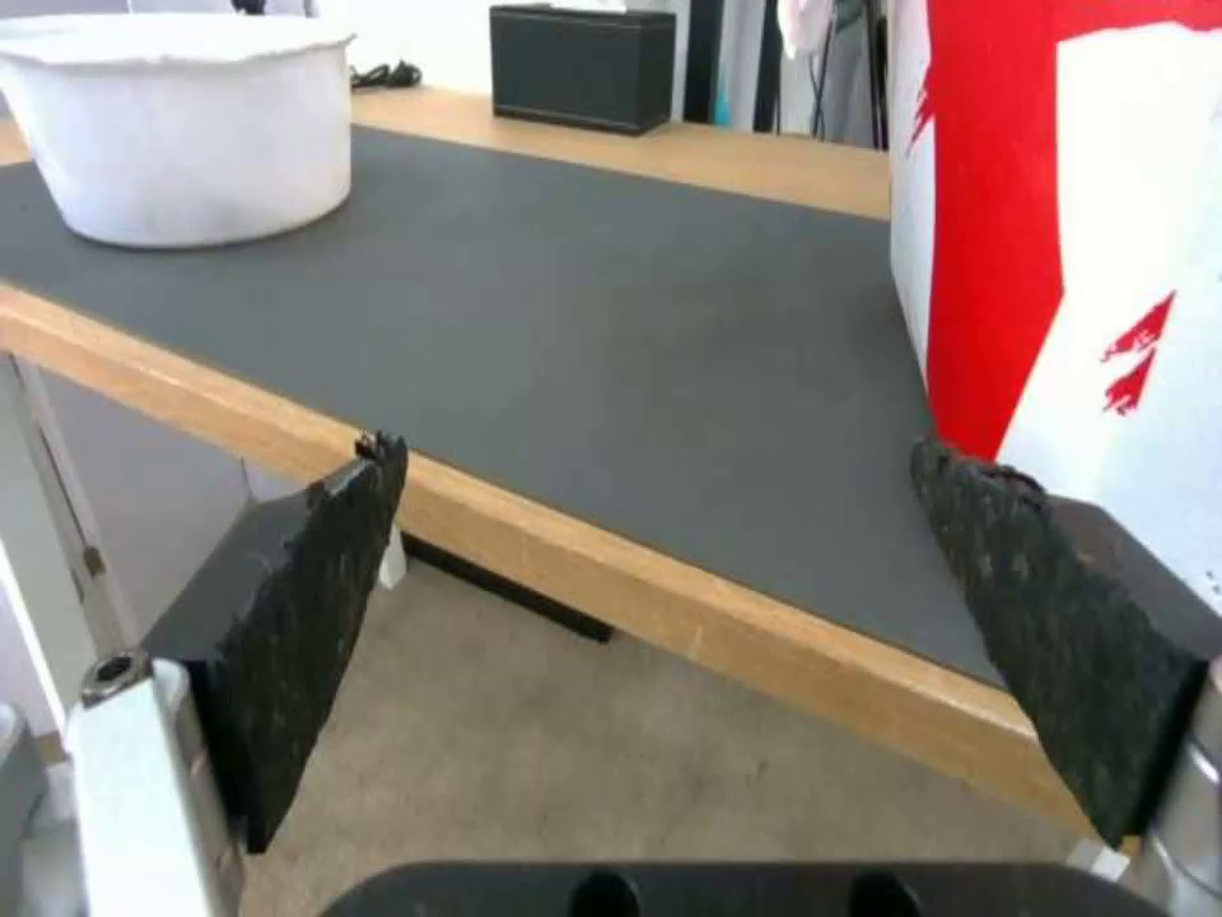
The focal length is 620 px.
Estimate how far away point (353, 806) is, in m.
1.05
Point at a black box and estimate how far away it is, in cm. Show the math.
Pixel: (579, 68)
Opposite edges: (493, 64), (672, 75)
Apparent size = sqrt((672 - 493)^2 + (75 - 64)^2) = 179 px
Actual size ≈ 22.6 cm
Depth = focal length * actual size / apparent size = 620 * 22.6 / 179 = 78.3 cm
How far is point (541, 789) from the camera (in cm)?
108.0
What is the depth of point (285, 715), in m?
0.09
